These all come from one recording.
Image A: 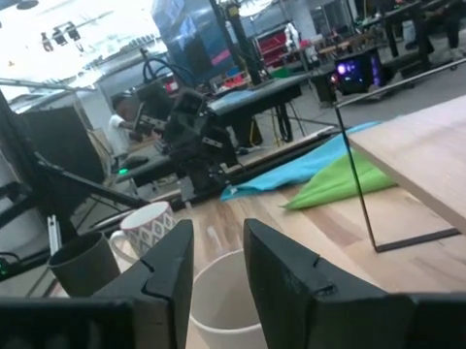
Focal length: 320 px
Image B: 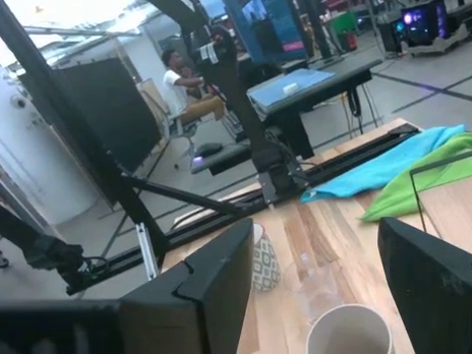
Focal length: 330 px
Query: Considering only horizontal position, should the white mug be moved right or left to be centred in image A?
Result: right
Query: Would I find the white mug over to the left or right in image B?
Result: right
